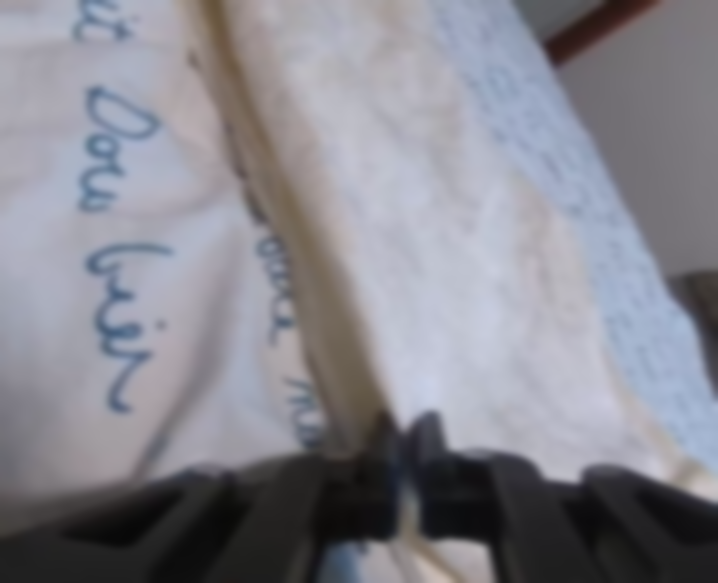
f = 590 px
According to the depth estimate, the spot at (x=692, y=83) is 4.5 feet from the camera.
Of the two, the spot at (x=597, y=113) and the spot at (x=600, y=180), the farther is the spot at (x=597, y=113).
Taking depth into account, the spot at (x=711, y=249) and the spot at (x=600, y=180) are 2.9 feet apart.
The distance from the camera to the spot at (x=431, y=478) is 0.3 feet.
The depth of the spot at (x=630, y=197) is 4.8 feet.
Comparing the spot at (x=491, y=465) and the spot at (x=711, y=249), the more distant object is the spot at (x=711, y=249).
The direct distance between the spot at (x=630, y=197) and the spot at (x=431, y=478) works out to 5.2 feet.
